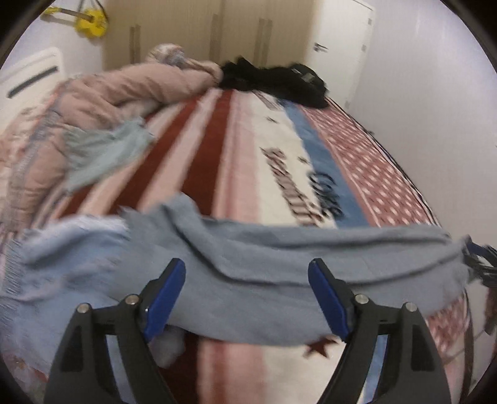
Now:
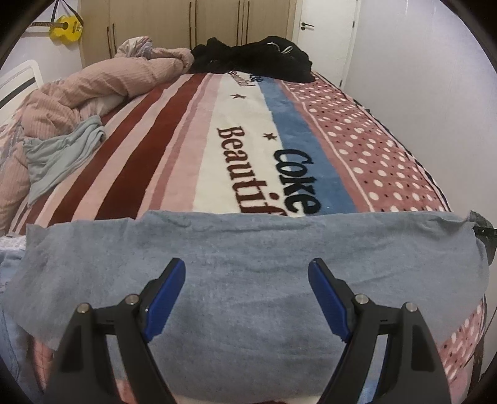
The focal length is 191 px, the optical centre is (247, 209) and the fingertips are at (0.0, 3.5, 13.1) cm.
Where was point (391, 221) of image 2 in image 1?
[389, 231]
